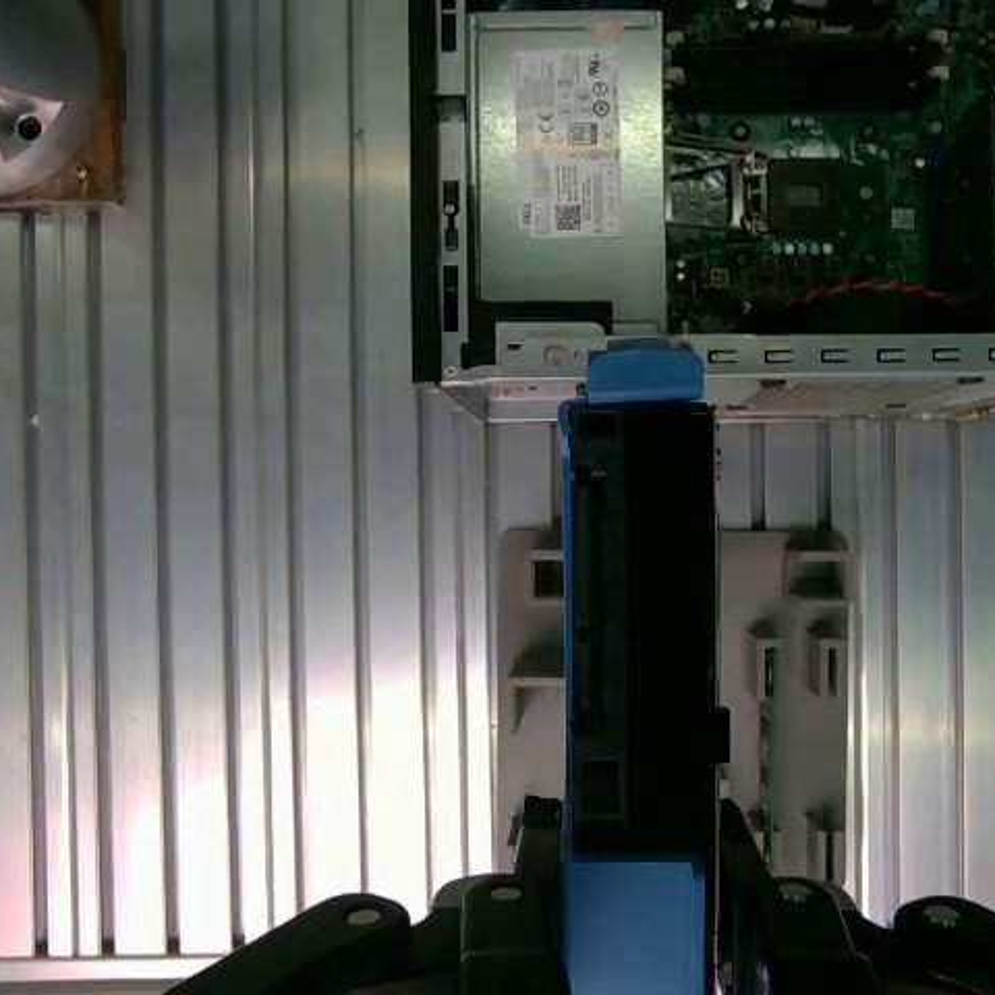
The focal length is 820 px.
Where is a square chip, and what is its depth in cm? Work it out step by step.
Location: (801, 185)
Endpoints: (803, 158), (803, 233)
Size in pixels = 233 - 158 = 75 px
Actual size: about 4.3 cm
Depth = focal length * actual size / size in pixels = 820 * 4.3 / 75 = 47.0 cm
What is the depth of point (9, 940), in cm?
49.5
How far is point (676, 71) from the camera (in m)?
0.459
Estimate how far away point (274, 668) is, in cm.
49.1
